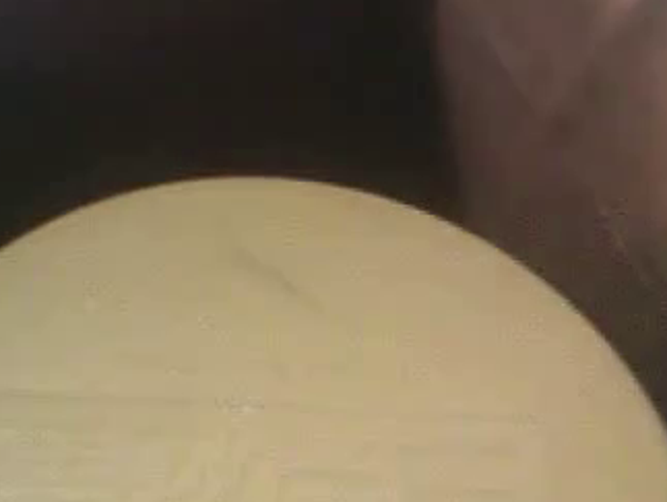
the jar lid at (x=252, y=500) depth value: 0.071 m
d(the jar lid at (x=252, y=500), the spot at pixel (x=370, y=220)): 0.026 m
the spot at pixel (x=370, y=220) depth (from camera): 0.085 m
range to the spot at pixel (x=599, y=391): 0.080 m
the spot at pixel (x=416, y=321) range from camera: 0.080 m
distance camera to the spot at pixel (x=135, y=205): 0.083 m
